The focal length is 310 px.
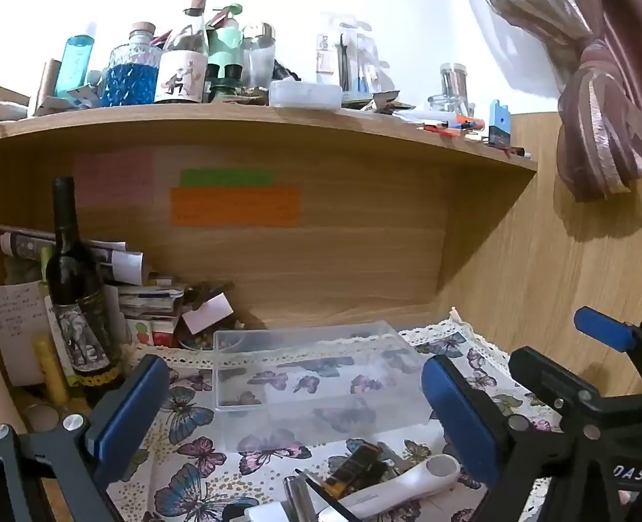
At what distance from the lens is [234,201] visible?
46.2cm

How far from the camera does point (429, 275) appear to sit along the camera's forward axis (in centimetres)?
62.3

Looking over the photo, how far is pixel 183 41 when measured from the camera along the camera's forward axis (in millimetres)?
229

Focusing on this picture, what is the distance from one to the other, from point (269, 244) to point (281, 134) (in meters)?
0.216

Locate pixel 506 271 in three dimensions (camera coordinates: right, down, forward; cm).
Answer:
(31.6, 1.5, 44.9)

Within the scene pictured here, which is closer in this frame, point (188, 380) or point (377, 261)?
point (188, 380)

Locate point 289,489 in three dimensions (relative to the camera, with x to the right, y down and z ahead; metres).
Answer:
(-0.025, 0.214, 0.226)

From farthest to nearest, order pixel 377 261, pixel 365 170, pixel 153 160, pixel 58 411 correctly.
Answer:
pixel 377 261 → pixel 365 170 → pixel 153 160 → pixel 58 411

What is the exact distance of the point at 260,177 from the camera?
1.526 ft

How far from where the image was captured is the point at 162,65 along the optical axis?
0.229m

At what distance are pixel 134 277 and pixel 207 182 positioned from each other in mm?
188

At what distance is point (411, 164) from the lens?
542mm

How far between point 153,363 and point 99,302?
0.260 meters

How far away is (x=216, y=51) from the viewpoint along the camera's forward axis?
1.070ft

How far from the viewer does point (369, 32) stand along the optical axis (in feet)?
1.381

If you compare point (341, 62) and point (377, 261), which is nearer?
point (341, 62)

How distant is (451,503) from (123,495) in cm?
32.0
